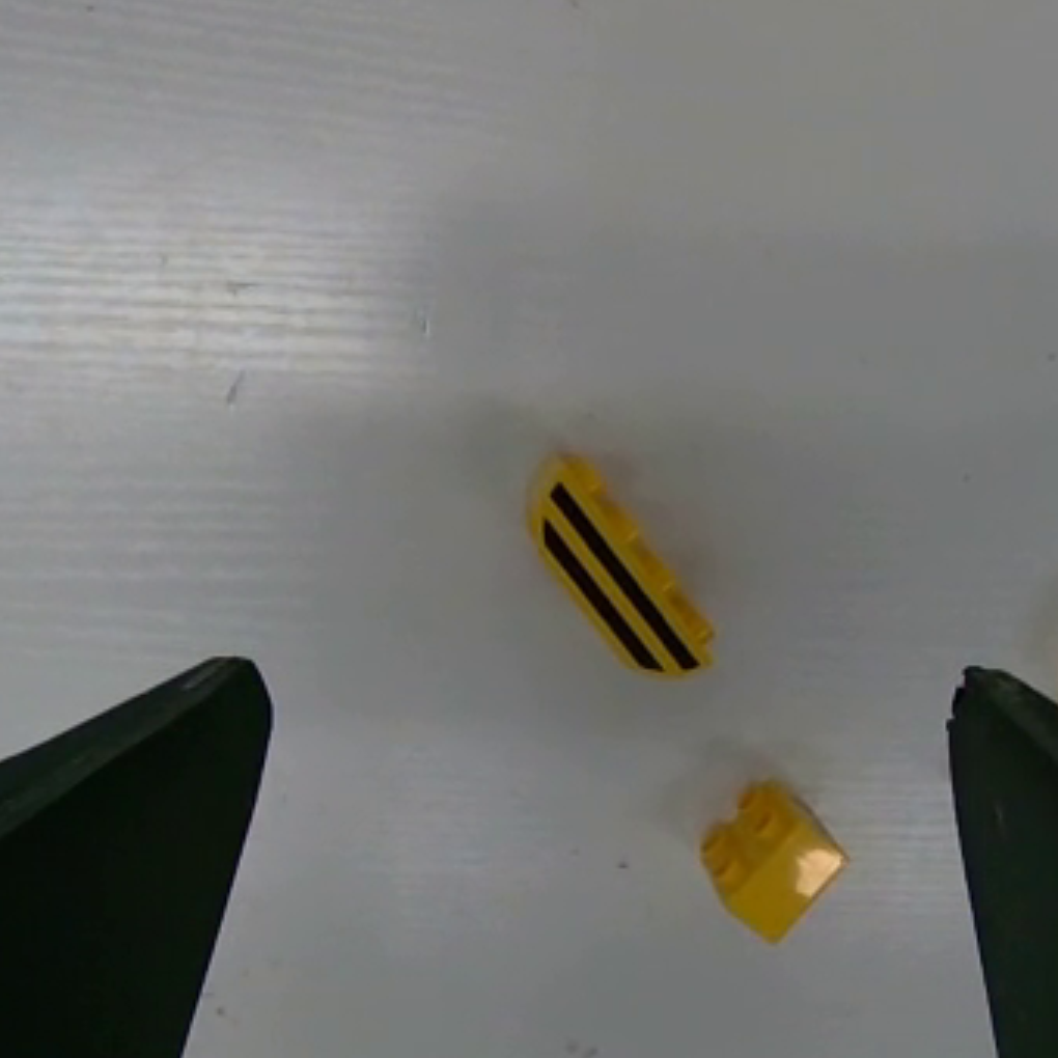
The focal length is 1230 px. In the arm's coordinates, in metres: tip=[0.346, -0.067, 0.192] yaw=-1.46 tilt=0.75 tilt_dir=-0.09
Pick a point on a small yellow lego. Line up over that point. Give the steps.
Small yellow lego: pixel (773, 857)
Where the gripper would land: (495, 517)
Gap right in the picture ≈ 0.070 m
Gap up in the picture ≈ -0.087 m
Picture right, in the arm's axes = (cos(yaw), sin(yaw)) = (cos(-1.46), sin(-1.46)) = (0.111, -0.994)
Picture up, in the arm's axes = (-sin(yaw), cos(yaw)) = (0.994, 0.111)
Move = gap right · picture right + gap up · picture up = 0.070 · (0.111, -0.994) + (-0.087) · (0.994, 0.111) = (-0.079, -0.079) m
Target = tip + move = (0.346, -0.067) + (-0.079, -0.079) = (0.267, -0.146) m
Length of the move = √((-0.079)² + (-0.079)²) = 0.112 m
Lined up already (within 0.02 m)? 0.112 ≥ 0.02, so no
